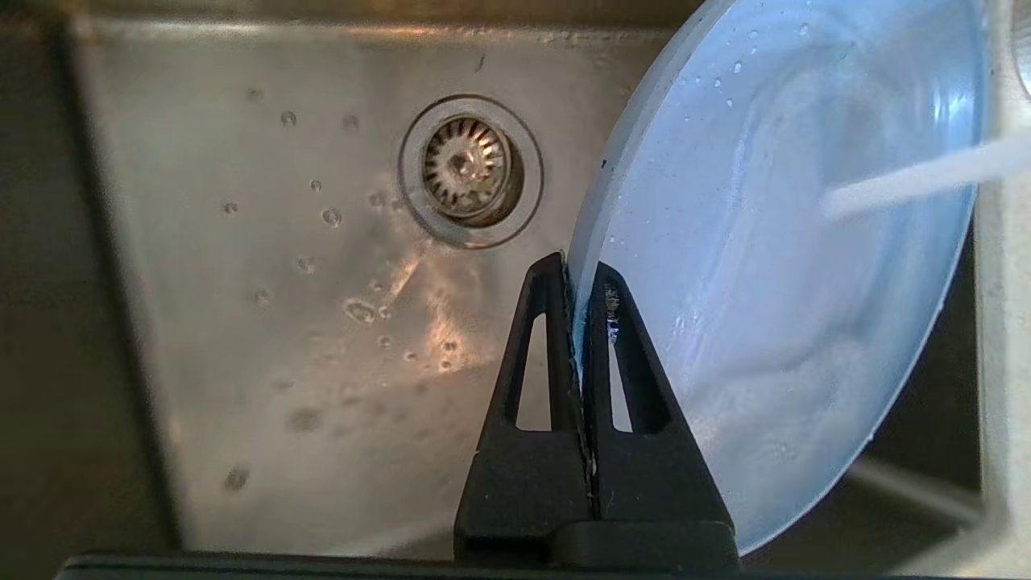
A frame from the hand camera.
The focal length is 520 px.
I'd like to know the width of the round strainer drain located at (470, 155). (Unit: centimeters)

10.9 centimetres

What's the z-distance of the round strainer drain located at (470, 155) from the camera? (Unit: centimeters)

37.9 centimetres

